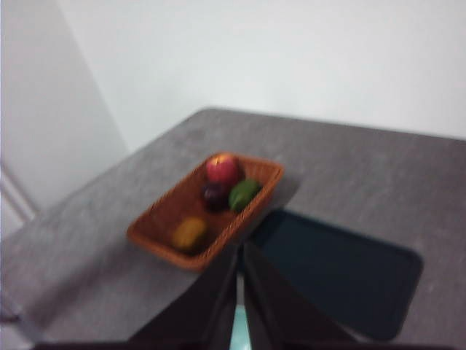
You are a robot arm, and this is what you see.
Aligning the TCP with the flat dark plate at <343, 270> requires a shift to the right.
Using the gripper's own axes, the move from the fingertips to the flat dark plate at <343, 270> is 16.1 cm to the right, 25.0 cm down and 31.6 cm forward.
